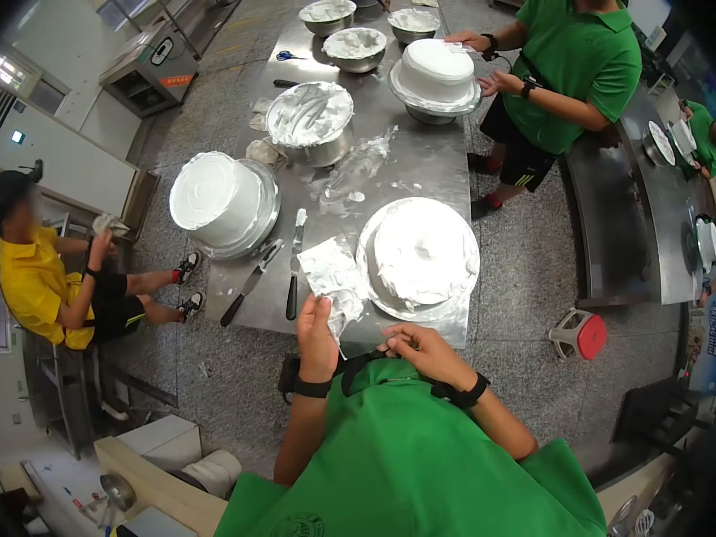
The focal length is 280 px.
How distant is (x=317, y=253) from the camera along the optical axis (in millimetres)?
418

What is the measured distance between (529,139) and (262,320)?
1.110 m

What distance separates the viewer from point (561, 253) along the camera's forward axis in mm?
1382

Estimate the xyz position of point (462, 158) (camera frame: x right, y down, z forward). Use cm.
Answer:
(32.8, -34.3, 76.6)

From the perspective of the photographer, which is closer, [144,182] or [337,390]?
[337,390]

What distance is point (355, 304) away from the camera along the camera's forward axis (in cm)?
43.5

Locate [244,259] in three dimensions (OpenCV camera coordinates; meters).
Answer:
(-0.336, -0.027, 0.769)

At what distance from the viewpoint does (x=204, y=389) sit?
1411 mm

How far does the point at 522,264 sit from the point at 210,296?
5.143ft

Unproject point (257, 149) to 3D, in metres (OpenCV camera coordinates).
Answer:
(-0.327, -0.393, 0.803)

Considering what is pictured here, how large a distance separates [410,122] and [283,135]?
406 millimetres

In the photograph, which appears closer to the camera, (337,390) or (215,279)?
(337,390)

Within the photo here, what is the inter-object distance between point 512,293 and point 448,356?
1261mm

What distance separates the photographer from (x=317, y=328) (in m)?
0.415

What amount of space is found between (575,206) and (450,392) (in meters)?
1.700

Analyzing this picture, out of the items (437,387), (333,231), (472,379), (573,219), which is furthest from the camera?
(573,219)

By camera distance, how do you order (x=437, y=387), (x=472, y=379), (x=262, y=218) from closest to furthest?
(x=472, y=379), (x=437, y=387), (x=262, y=218)

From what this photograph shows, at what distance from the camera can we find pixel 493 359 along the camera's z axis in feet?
4.508

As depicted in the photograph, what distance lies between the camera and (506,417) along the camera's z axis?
34.8 centimetres

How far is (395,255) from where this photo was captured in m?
0.526

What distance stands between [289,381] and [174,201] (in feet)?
1.660

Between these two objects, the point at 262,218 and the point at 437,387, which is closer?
the point at 437,387

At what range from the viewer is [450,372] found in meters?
0.384
